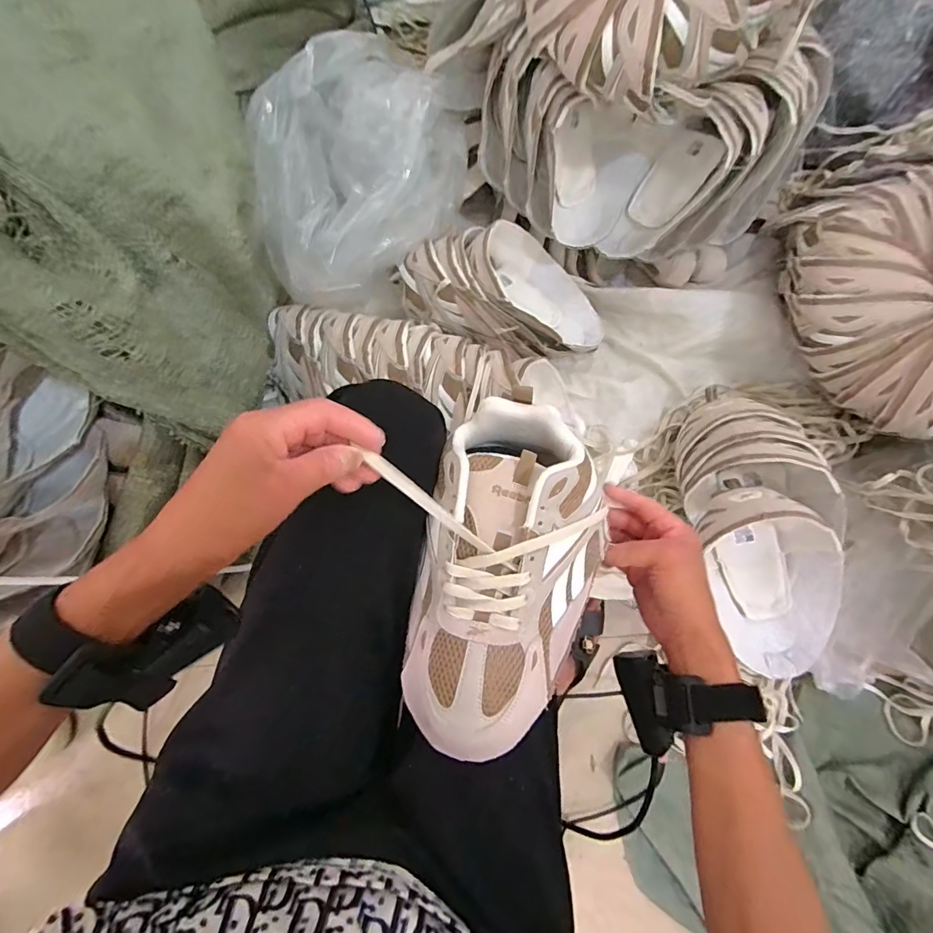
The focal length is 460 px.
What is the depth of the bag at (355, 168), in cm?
63.1
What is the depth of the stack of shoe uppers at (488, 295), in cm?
69.1
